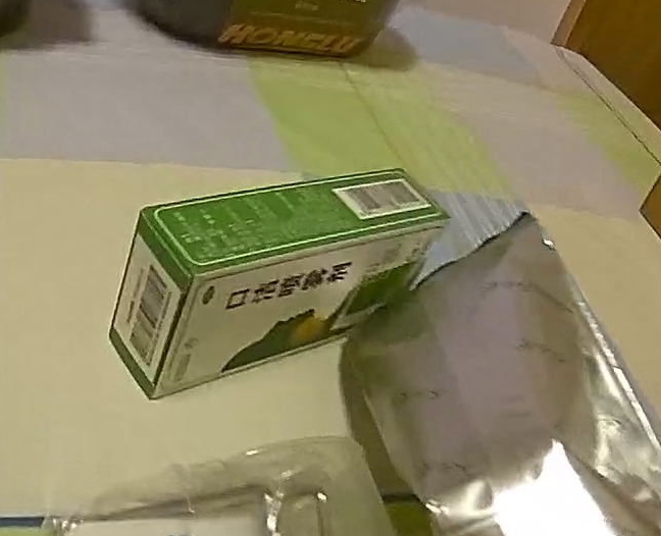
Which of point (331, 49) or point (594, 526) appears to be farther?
point (331, 49)

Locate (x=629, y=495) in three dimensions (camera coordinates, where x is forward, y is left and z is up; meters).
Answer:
(0.202, -0.090, -0.061)

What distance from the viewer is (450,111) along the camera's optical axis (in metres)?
0.502

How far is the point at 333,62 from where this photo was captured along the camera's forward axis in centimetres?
49.1

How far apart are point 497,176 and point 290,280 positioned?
0.821ft

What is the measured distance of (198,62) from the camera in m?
0.426

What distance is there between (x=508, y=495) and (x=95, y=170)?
21.9cm

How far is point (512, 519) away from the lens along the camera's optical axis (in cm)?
18.4

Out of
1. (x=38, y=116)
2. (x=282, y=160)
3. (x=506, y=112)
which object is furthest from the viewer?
(x=506, y=112)

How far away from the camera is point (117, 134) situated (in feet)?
1.122

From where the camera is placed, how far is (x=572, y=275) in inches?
15.74

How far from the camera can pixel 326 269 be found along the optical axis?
24.8 cm

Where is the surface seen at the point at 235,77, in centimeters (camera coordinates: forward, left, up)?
(42.7, 5.1, 11.0)

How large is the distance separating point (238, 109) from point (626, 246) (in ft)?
0.825

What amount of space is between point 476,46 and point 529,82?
2.24 inches

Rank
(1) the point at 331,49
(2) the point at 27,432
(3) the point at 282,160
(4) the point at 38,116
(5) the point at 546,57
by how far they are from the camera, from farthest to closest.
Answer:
(5) the point at 546,57 > (1) the point at 331,49 > (3) the point at 282,160 > (4) the point at 38,116 > (2) the point at 27,432

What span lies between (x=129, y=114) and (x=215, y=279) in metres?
0.179

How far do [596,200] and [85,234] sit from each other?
0.344 m

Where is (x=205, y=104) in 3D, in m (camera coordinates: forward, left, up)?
(0.392, 0.063, 0.087)

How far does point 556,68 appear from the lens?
2.253 ft

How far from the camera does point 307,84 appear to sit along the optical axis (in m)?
0.453

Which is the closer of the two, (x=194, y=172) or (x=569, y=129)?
(x=194, y=172)

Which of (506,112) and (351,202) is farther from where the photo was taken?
(506,112)
